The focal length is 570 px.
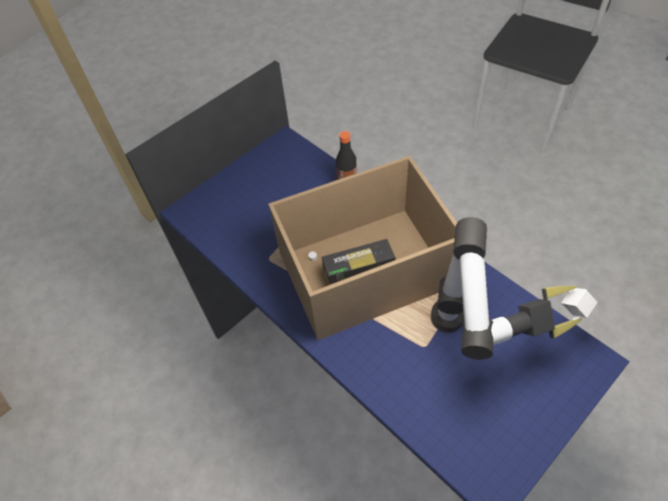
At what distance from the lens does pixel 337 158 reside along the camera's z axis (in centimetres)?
161.7

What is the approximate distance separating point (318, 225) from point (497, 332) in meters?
0.597

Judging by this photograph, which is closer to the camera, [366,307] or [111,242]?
[366,307]

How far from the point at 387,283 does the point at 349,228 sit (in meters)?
0.321

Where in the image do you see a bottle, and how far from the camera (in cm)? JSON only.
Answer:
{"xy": [346, 157], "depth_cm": 159.8}

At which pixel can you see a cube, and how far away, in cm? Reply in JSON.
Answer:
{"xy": [579, 302], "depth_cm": 126.3}

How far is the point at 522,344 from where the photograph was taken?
1414 mm

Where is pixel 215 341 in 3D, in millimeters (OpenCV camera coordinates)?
(-507, 390, 2410)

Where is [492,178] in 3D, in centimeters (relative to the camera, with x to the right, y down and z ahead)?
(80.0, -36.5, 285.7)

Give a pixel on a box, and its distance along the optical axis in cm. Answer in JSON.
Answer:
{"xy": [356, 260], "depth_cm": 149.6}

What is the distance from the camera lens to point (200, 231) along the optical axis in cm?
168.2

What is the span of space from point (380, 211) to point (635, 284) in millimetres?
1459

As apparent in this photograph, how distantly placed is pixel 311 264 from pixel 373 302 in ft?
0.836

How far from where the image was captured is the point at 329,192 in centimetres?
148.2

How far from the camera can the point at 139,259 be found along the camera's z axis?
2.688 meters

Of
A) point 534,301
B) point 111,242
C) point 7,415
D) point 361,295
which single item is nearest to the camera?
point 534,301

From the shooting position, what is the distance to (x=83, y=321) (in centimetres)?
250.5

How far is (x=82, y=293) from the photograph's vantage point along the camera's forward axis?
259.3 centimetres

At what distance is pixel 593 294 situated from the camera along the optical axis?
2.439m

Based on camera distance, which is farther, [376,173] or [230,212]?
[230,212]
